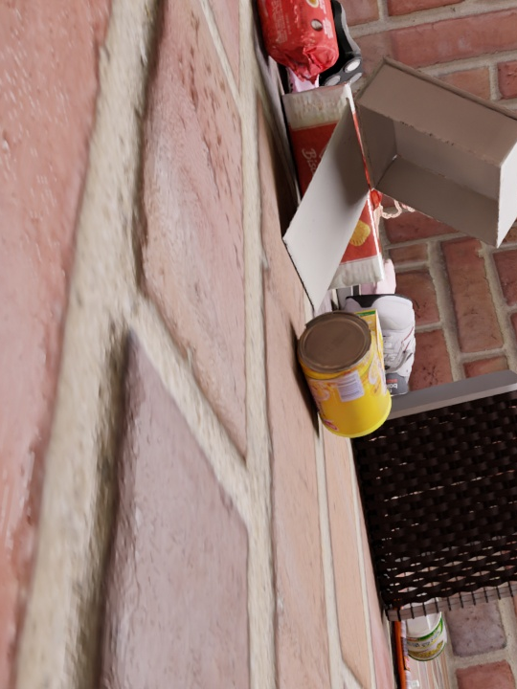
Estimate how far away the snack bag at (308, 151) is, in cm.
98.4
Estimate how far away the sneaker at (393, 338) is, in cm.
120.6
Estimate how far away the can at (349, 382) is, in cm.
76.7
